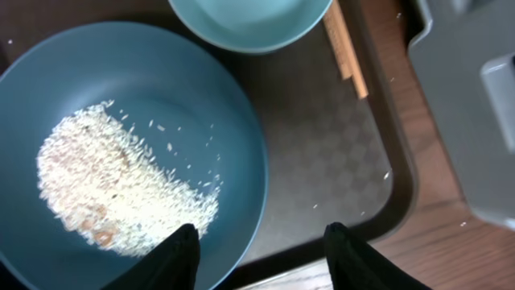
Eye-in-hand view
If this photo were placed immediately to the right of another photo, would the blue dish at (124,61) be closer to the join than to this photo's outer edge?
Yes
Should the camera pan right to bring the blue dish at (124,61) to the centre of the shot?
No
